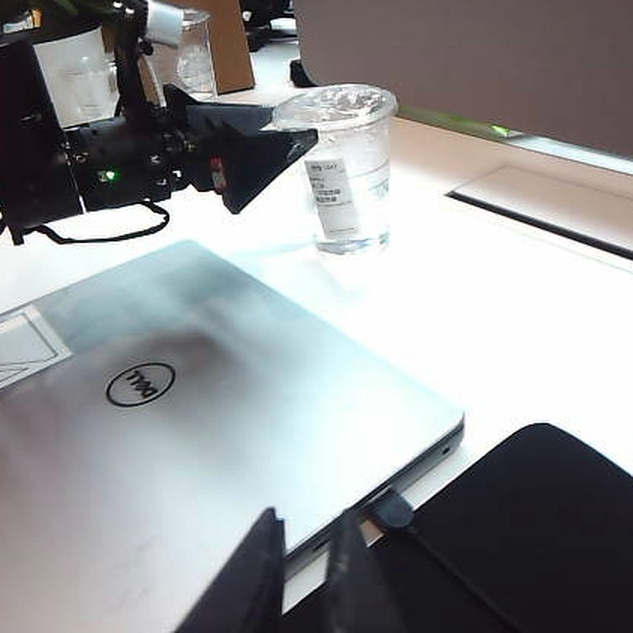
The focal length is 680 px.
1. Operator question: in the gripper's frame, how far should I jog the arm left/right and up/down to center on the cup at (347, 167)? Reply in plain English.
The in-plane displacement from the gripper axis to the cup at (347, 167) amounts to 0.8 in to the left and 4.7 in down.
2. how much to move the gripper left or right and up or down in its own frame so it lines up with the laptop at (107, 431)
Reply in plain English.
It's 5.6 in to the left and 7.5 in down in the gripper's frame.
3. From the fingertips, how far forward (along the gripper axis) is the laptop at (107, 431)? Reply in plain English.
That'd be 8.3 in.
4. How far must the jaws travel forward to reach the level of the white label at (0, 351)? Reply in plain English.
11.6 in or so.
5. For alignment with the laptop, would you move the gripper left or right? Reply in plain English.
That's left.
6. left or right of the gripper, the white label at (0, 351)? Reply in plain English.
Looks like left.
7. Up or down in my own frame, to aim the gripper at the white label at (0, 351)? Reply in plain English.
It's down.
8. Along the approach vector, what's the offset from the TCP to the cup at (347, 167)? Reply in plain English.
16.4 in or so.
